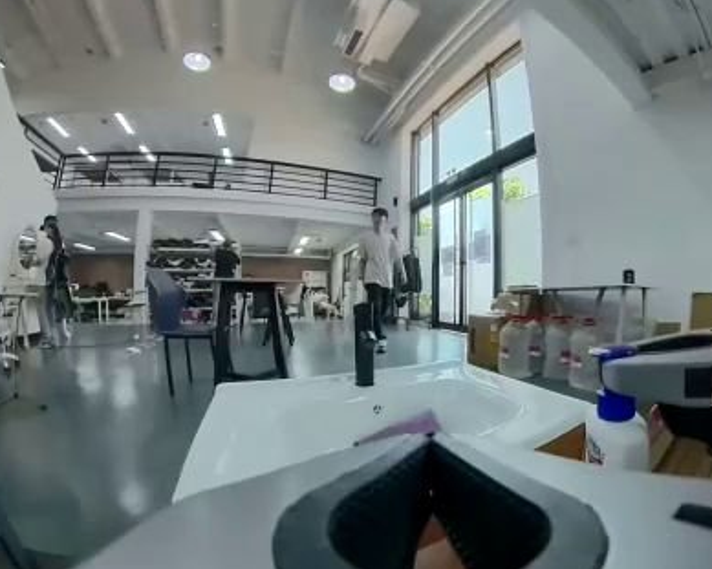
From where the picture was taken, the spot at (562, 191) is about 218.6 cm away.
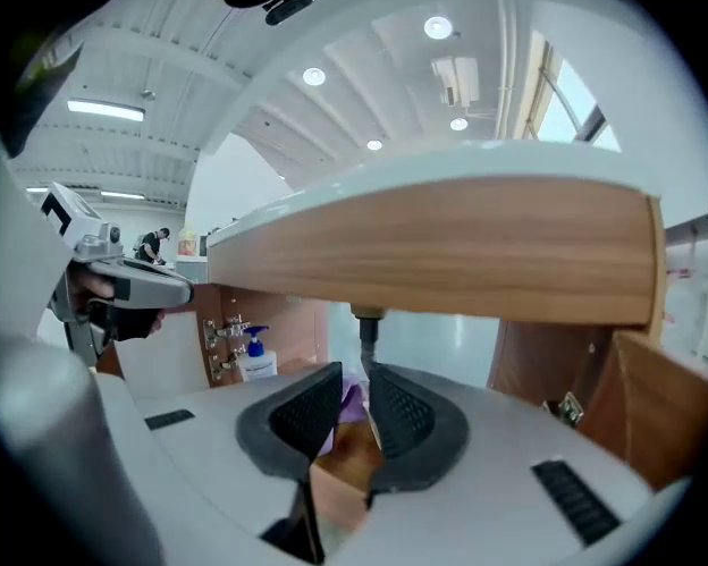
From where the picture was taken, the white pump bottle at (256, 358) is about 29.4 cm away.
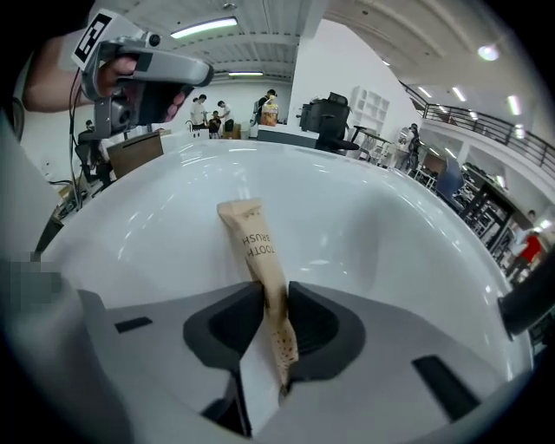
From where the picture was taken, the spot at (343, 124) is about 168.3 cm away.
